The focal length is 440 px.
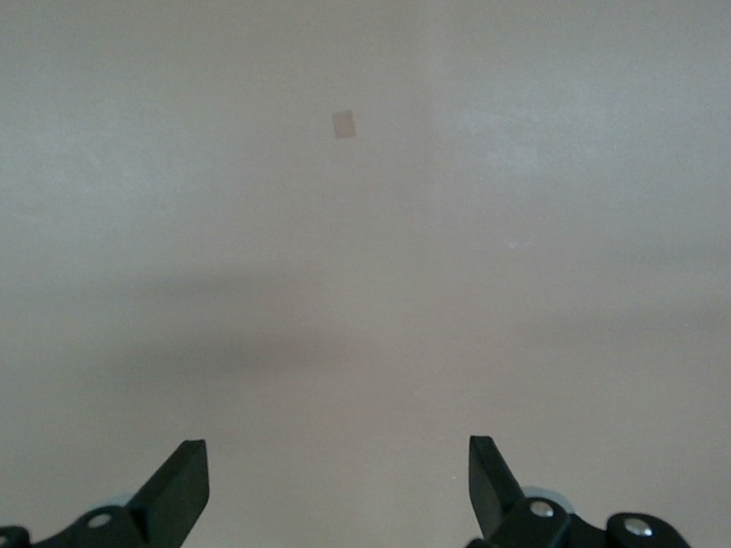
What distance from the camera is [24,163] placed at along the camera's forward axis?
0.511 m

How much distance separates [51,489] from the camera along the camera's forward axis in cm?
59.4

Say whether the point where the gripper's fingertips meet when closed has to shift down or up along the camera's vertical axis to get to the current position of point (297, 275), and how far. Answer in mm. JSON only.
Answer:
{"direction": "up", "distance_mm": 66}

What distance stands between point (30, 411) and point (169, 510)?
602 millimetres

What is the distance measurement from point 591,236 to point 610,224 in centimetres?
2.7

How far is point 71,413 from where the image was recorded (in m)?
0.573

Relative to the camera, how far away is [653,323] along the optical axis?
549 millimetres

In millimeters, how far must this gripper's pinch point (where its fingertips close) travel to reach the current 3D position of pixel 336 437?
442

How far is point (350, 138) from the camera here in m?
0.506

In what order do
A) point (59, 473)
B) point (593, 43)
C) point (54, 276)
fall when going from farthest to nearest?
1. point (59, 473)
2. point (54, 276)
3. point (593, 43)

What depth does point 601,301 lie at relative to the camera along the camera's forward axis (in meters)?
0.544

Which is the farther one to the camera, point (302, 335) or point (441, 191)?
point (302, 335)

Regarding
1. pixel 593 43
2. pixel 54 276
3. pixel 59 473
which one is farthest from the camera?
pixel 59 473

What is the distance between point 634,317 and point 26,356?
0.767m

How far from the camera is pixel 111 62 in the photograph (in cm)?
49.0

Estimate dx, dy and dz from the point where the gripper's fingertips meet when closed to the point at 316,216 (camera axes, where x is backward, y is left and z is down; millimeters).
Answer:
(-359, 51, -136)

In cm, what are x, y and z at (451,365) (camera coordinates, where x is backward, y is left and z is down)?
(-56.0, -10.4, 11.0)

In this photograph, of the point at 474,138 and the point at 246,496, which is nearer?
the point at 474,138

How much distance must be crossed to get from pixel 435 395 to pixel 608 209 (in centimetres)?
30.9

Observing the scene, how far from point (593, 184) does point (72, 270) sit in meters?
0.633

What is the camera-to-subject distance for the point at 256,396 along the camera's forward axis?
0.568 metres

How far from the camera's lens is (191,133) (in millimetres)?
504

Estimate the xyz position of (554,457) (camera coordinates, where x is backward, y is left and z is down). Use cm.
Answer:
(-58.6, -24.7, 23.8)

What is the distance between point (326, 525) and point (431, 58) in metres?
0.611

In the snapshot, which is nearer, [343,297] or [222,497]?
[343,297]

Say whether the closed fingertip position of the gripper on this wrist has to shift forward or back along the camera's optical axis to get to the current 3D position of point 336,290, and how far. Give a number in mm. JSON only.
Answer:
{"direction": "forward", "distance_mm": 376}

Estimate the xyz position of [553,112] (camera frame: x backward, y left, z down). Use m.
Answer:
(-0.500, -0.209, -0.189)
